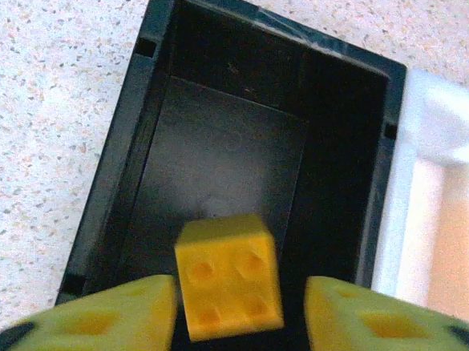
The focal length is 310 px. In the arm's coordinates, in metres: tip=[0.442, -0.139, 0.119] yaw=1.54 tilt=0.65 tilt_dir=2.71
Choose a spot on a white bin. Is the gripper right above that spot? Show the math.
White bin: at (448, 130)
Where the gripper would land: (233, 286)
Error right in the image ≈ 0.140 m
Error up in the image ≈ 0.072 m
Image right, in the arm's axes = (cos(yaw), sin(yaw)) = (cos(1.54), sin(1.54)) = (0.031, 1.000)
Image up, in the arm's axes = (-sin(yaw), cos(yaw)) = (-1.000, 0.031)
Move = error right × image right + error up × image up = 0.140 × (0.031, 1.000) + 0.072 × (-1.000, 0.031) = (-0.068, 0.142) m
Goal = tip + move = (0.442, -0.139) + (-0.068, 0.142) = (0.374, 0.003) m
Length of the move = √((-0.068)² + 0.142²) = 0.157 m
Lined up (within 0.02 m)? 0.157 ≥ 0.02, so no
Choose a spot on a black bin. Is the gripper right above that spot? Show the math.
Black bin: at (220, 146)
Where the gripper would land: (233, 286)
Error right in the image ≈ 0.016 m (measured parallel to the ground, though from here the point appears left of the landing spot)
Error up in the image ≈ 0.066 m
Image right, in the arm's axes = (cos(yaw), sin(yaw)) = (cos(1.54), sin(1.54)) = (0.031, 1.000)
Image up, in the arm's axes = (-sin(yaw), cos(yaw)) = (-1.000, 0.031)
Move = error right × image right + error up × image up = 0.016 × (0.031, 1.000) + 0.066 × (-1.000, 0.031) = (-0.066, 0.018) m
Goal = tip + move = (0.442, -0.139) + (-0.066, 0.018) = (0.376, -0.121) m
Length of the move = √((-0.066)² + 0.018²) = 0.068 m
Lined up (within 0.02 m)? 0.068 ≥ 0.02, so no
